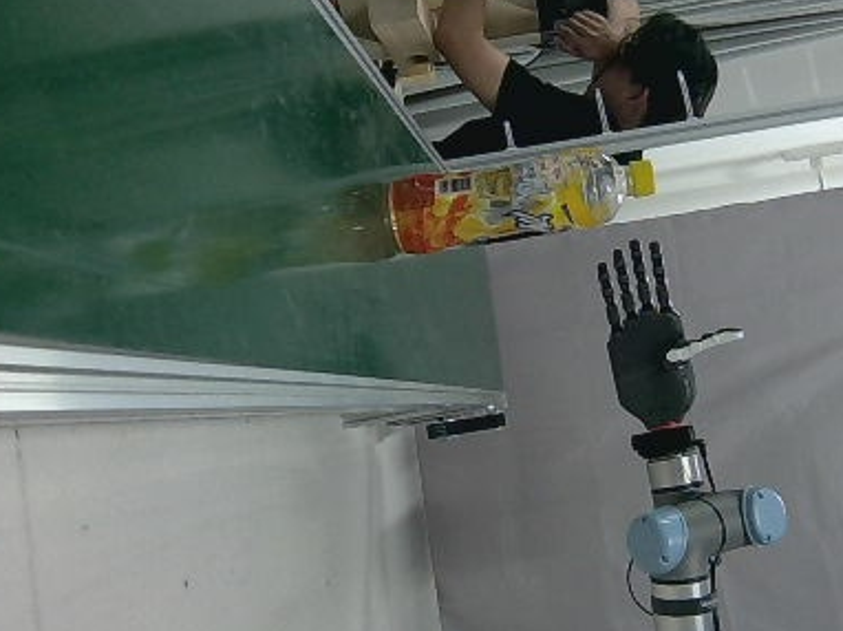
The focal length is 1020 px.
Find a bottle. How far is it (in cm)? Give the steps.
Location: (473, 219)
Edges: (516, 163), (528, 235)
Size in the image = √((528 - 516)² + (235 - 163)²) = 73 px
Physical size ≈ 6.2 cm
Depth = focal length · physical size / size in the image = 1020 · 6.2 / 73 = 86.6 cm
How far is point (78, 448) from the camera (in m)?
0.683
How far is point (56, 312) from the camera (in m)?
0.297
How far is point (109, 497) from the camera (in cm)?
71.4
